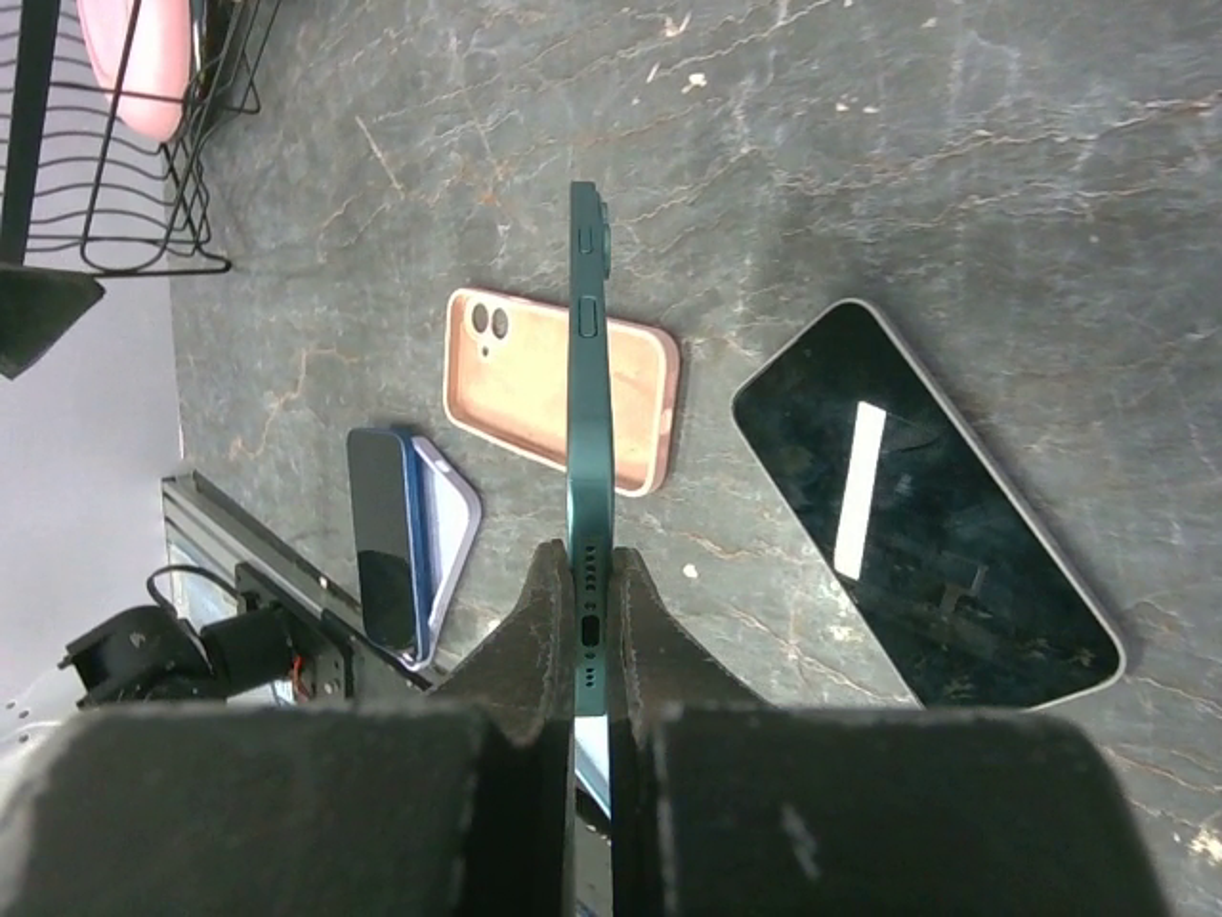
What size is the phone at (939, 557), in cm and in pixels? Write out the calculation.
Actual size ≈ 14.5 cm
Opposite edges: (784, 349), (1049, 704)
Size in pixels = √((1049 − 784)² + (704 − 349)²) = 443 px
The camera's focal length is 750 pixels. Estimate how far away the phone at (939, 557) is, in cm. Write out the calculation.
Distance from the camera = focal length × actual size ÷ size in pixels = 750 × 14.5 ÷ 443 = 24.5 cm
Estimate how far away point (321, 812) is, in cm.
3.2
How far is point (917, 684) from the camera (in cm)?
26.3
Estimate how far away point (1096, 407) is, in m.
0.219
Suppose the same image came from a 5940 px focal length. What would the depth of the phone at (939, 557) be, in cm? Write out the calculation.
Distance from the camera = focal length × actual size ÷ size in pixels = 5940 × 14.5 ÷ 443 = 194.4 cm
